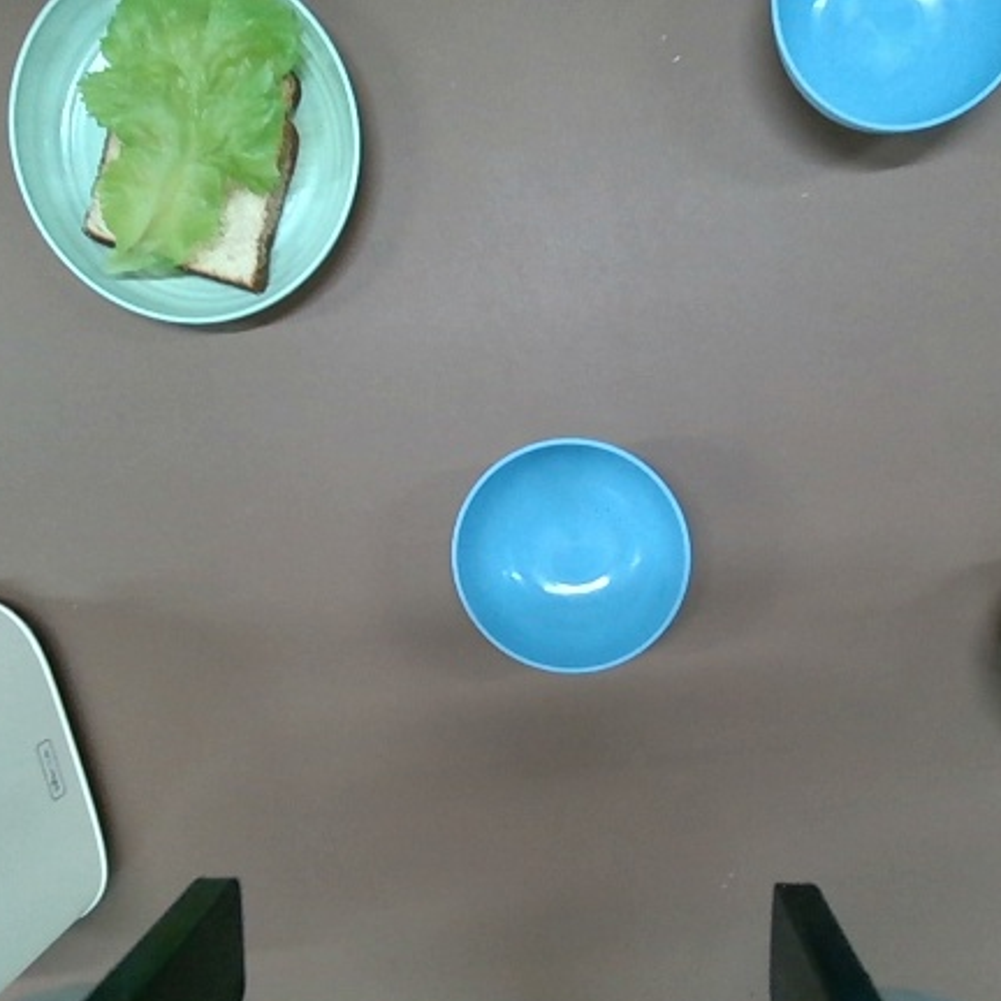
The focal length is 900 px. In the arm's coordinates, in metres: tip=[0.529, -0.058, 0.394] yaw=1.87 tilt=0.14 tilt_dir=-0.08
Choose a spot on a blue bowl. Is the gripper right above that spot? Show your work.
Blue bowl: pixel (568, 536)
Where the gripper would land: (582, 530)
Error right in the image ≈ -0.008 m
Error up in the image ≈ -0.004 m
Image right, in the arm's axes = (cos(yaw), sin(yaw)) = (cos(1.87), sin(1.87)) = (-0.295, 0.956)
Image up, in the arm's axes = (-sin(yaw), cos(yaw)) = (-0.956, -0.295)
Move = error right · image right + error up · image up = -0.008 · (-0.295, 0.956) + (-0.004) · (-0.956, -0.295) = (0.006, -0.006) m
Goal = tip + move = (0.529, -0.058) + (0.006, -0.006) = (0.535, -0.064) m
Distance to move = √(0.006² + (-0.006)²) = 0.008 m
Lined up (within 0.02 m)? 0.008 < 0.02, so yes
